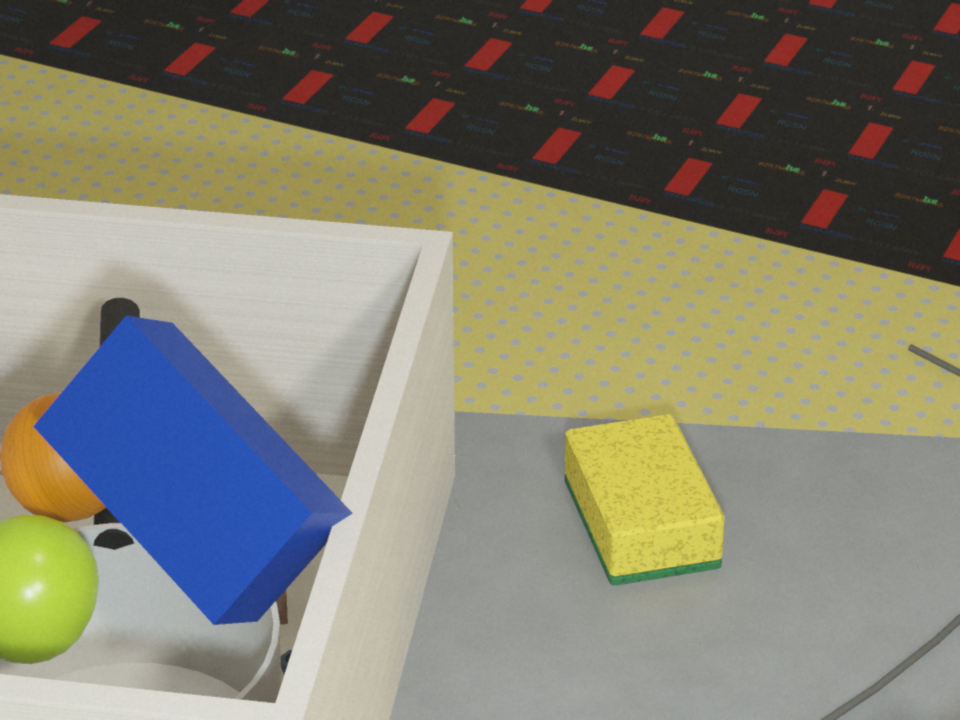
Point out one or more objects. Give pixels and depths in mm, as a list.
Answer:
- block [191,470]: 1270 mm

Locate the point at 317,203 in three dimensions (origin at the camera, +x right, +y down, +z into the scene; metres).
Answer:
(-0.110, -0.106, 1.835)

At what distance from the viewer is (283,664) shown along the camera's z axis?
144.2 cm

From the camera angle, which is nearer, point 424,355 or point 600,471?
point 424,355

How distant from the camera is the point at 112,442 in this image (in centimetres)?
128.6

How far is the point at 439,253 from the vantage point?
147.4 cm

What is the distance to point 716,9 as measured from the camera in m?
3.364

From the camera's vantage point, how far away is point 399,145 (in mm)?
3100

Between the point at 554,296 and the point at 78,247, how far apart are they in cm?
35.3

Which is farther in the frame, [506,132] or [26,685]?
[506,132]

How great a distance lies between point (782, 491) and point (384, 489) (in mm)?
327

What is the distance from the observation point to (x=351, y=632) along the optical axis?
4.200 ft

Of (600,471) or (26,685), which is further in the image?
(600,471)

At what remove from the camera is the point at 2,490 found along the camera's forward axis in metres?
1.576

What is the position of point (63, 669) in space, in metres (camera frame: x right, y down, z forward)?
(-0.221, 0.164, 1.438)

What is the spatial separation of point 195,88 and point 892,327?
1637mm

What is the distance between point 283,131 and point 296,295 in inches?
16.46

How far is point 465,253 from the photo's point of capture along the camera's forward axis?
5.855ft
